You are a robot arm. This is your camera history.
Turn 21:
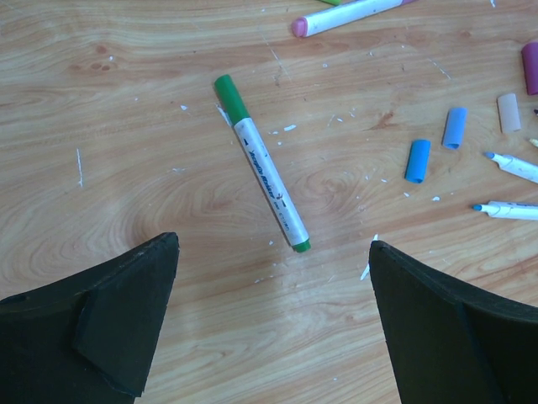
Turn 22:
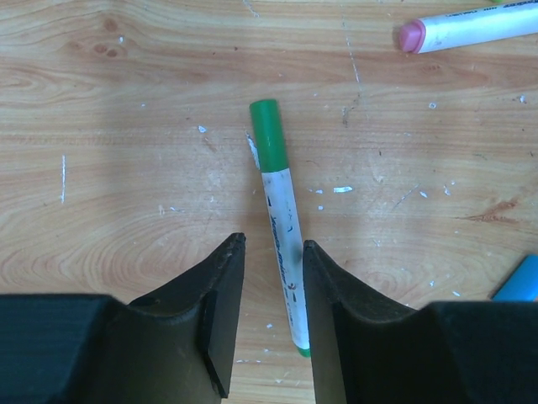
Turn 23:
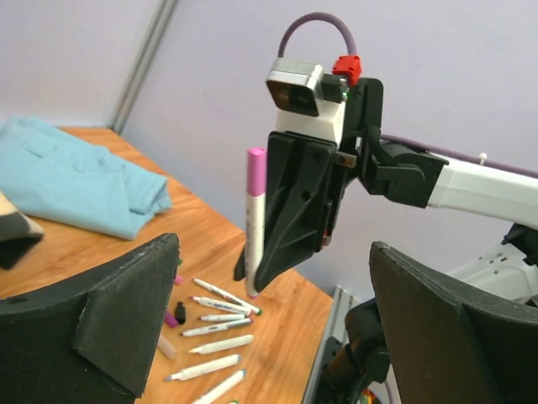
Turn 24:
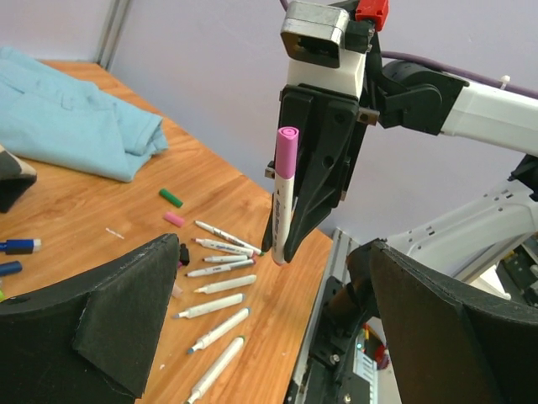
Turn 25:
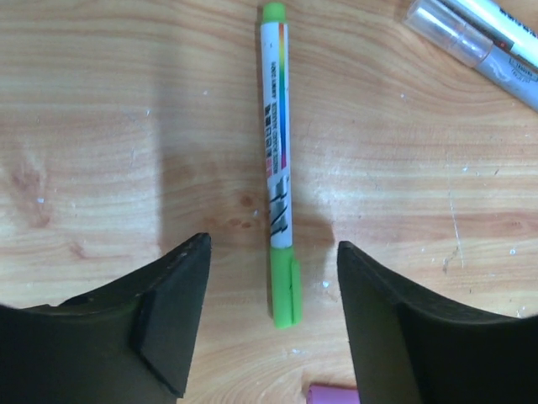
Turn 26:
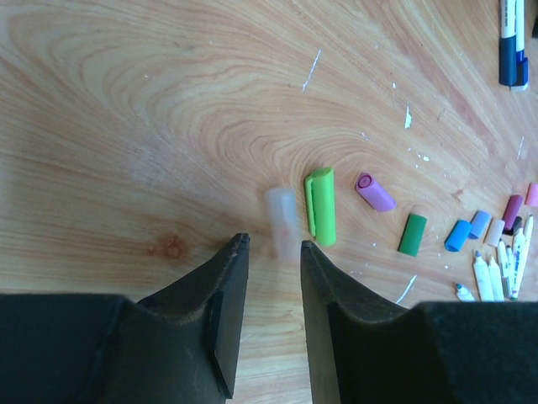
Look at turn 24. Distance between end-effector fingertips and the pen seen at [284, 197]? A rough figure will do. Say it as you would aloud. seventy millimetres
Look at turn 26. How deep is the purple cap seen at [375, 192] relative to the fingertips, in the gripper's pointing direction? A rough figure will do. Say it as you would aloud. fifty-one millimetres
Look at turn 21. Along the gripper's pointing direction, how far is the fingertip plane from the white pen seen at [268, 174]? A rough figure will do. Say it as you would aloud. sixty-seven millimetres
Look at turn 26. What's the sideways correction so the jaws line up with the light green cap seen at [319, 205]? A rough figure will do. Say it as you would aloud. twenty-four millimetres right
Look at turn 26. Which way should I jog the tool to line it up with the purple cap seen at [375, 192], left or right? right
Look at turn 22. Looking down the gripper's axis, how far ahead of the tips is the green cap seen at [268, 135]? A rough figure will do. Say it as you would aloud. thirty-one millimetres
